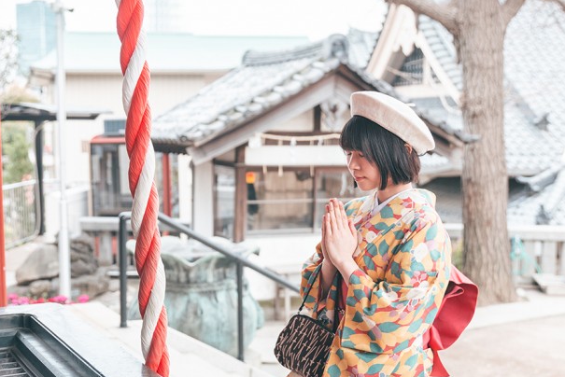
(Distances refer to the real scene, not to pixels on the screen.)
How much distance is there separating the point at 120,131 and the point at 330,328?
55.1 ft

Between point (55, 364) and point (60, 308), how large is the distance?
1.40 ft

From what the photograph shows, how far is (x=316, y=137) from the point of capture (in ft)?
38.2

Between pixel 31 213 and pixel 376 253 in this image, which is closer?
pixel 376 253

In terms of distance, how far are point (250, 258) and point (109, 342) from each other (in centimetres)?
820

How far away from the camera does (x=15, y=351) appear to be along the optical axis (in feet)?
6.01

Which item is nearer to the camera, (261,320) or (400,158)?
(400,158)

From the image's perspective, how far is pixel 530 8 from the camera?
1695 centimetres

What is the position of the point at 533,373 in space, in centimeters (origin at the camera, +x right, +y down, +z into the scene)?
(241, 179, 761)

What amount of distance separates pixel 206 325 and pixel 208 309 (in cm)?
14

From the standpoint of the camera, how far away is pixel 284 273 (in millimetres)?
11518

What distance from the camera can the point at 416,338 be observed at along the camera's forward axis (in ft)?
7.92

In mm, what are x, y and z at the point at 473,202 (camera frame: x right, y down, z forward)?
(2697, 196, 11177)

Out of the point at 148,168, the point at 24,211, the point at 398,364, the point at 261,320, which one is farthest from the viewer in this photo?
the point at 24,211

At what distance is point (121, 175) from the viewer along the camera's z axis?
54.5 feet

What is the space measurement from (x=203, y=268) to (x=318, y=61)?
554cm

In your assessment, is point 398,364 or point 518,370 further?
point 518,370

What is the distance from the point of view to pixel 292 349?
2.56 meters

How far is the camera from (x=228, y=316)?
277 inches

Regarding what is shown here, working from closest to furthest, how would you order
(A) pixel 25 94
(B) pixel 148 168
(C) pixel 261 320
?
(B) pixel 148 168
(C) pixel 261 320
(A) pixel 25 94

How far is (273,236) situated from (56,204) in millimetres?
5923

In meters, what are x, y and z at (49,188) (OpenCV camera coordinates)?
(-5.70, -0.02, 18.52)

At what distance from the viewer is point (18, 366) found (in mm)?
1734
